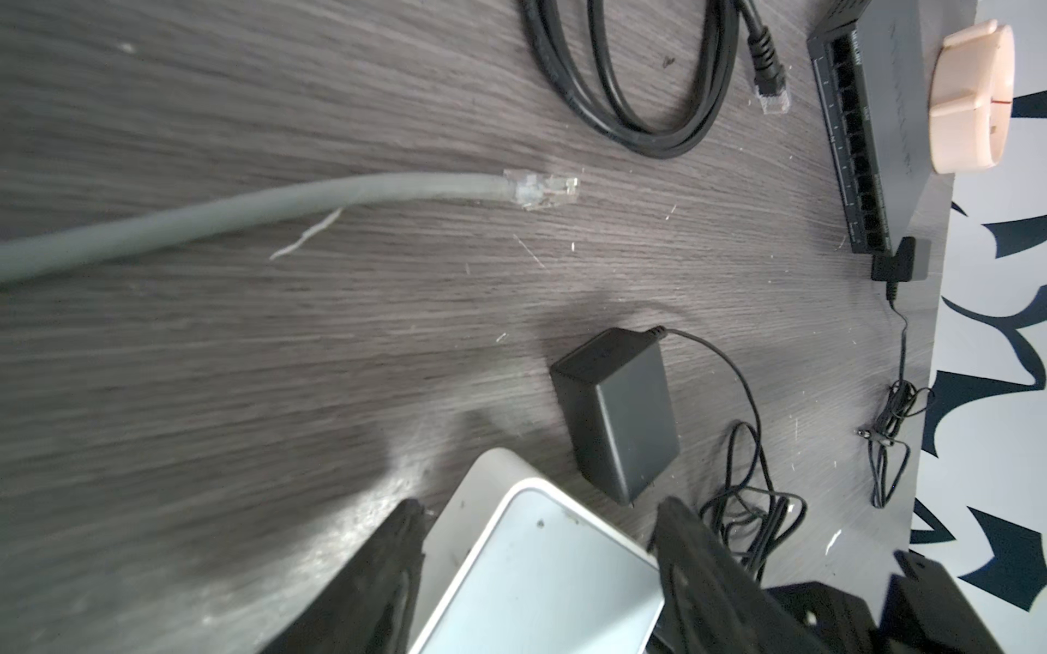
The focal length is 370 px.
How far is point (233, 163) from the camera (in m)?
0.084
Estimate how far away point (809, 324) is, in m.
0.259
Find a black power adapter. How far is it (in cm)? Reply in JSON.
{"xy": [618, 407], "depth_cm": 12.4}
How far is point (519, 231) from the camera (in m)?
0.126
